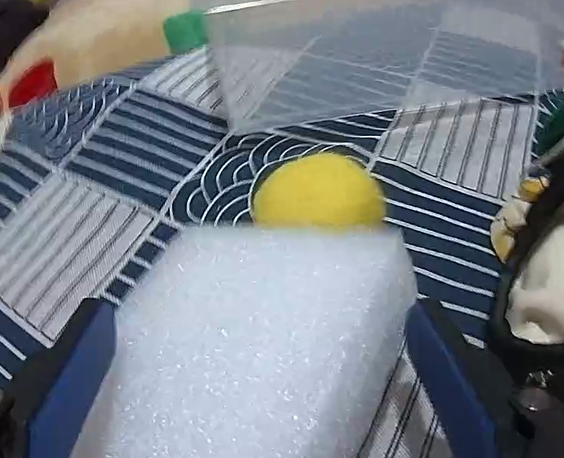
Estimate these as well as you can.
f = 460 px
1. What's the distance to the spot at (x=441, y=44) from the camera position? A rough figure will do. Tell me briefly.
Estimated at 0.20 meters.
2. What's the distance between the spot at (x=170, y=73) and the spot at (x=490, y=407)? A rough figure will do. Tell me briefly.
Just about 0.26 meters.
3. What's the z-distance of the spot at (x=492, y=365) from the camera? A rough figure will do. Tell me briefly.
0.08 meters.
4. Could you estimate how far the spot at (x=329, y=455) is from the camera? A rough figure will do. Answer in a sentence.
It's about 0.10 meters away.
